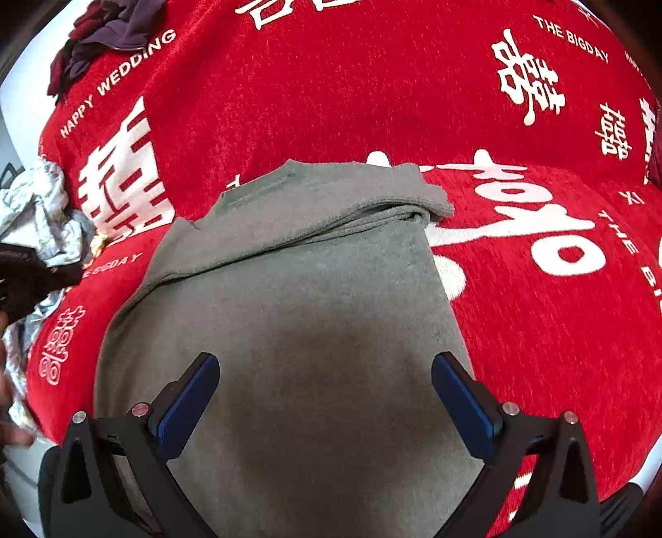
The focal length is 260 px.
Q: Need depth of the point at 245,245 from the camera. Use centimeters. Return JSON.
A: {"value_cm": 26.8}
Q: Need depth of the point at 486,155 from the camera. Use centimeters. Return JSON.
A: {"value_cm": 34.8}
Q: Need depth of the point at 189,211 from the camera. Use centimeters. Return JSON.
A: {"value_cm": 48.0}
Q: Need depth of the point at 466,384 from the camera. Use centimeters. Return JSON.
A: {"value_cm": 8.0}
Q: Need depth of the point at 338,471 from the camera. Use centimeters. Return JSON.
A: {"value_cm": 11.7}
